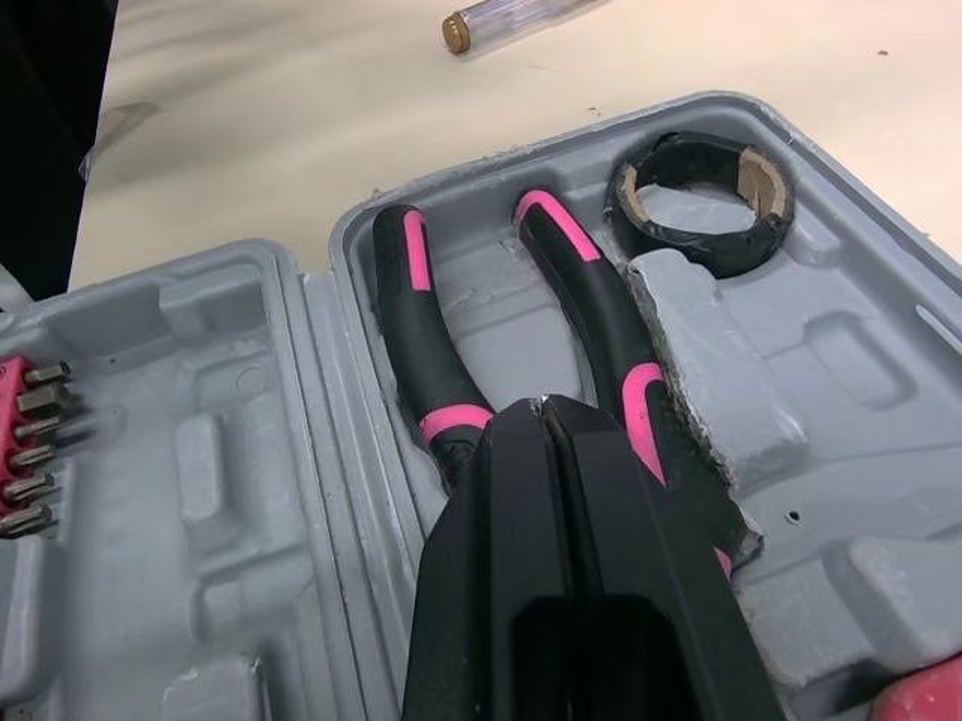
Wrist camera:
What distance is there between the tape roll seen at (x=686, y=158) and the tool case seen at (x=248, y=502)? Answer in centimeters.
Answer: Just about 13.4 cm.
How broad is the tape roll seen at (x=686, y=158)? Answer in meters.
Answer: 0.043 m, roughly.
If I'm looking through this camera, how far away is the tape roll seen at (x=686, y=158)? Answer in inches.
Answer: It's about 6.1 in away.
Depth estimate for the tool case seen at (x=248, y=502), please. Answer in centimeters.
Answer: About 11.7 cm.
